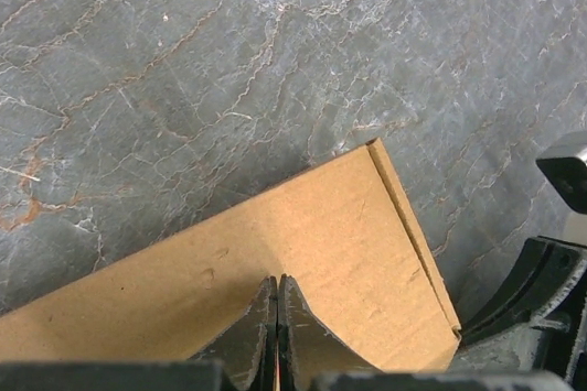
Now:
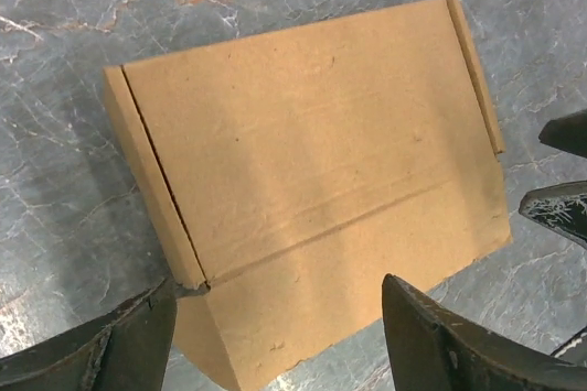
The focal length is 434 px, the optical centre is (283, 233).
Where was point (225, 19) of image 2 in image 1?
[78, 225]
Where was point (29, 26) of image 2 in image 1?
out of view
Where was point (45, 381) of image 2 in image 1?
on the gripper
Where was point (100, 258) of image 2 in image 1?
out of view
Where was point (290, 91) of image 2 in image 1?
hidden
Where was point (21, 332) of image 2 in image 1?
out of view
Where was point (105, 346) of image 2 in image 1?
on the gripper
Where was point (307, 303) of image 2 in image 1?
out of view
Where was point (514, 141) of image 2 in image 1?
[471, 231]
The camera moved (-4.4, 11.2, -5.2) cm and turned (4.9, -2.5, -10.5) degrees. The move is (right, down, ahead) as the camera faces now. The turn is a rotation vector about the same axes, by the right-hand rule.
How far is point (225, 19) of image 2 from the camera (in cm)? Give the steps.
In image 1: (78, 225)
Lens distortion: small
Without the rotation = (78, 225) rotated by (-4.9, 2.5, 10.5) degrees = (102, 227)
Disparity in y = 227 - 19 = 208 px
Pixels from centre = 227 - 233 = -6 px
Depth = (focal length * move down - pixels from centre * move ahead) / disparity = (434 * 11.2 - (-6) * (-5.2)) / 208 = (4860.8 - 31.2) / 208 = 4829.6 / 208 = 23.2 cm
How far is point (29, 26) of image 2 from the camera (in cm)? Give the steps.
In image 1: out of view, so can't triangulate
Estimated depth: about 19.3 cm
